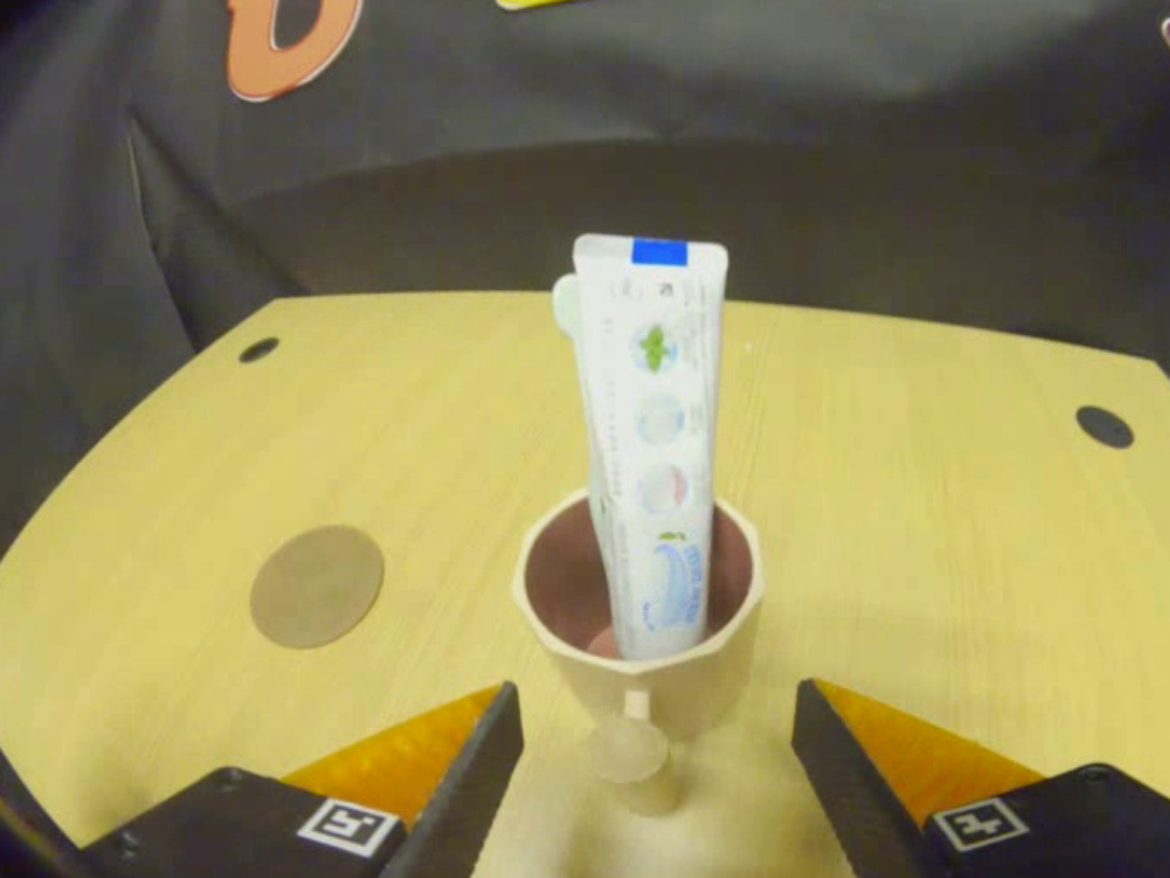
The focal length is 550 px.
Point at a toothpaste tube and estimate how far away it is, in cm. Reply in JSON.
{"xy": [652, 279], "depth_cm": 15.9}
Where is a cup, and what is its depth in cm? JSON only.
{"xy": [661, 699], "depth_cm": 15.6}
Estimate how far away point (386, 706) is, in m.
0.218
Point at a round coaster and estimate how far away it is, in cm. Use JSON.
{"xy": [315, 586], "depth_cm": 27.3}
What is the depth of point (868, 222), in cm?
40.2
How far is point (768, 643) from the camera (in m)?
0.245
